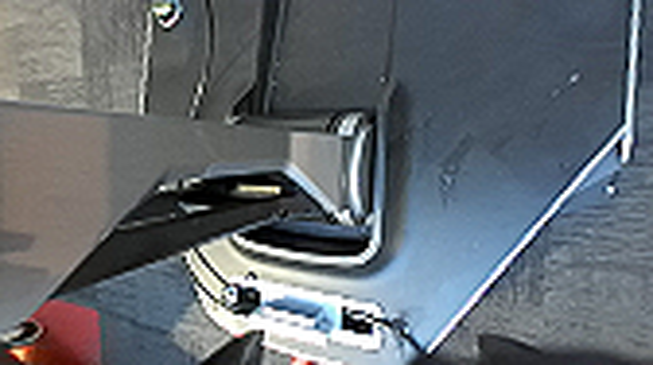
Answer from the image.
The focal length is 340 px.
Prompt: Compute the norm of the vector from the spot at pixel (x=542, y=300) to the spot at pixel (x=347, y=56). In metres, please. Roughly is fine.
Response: around 0.55 m

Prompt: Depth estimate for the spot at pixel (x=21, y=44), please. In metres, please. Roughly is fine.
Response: around 1.14 m

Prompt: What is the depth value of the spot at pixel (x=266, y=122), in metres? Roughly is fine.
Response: around 0.40 m

